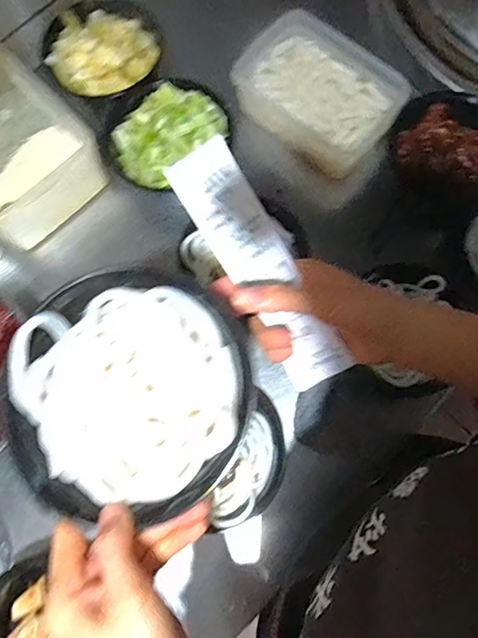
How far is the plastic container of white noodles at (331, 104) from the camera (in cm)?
68.8
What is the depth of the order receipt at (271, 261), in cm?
38.1
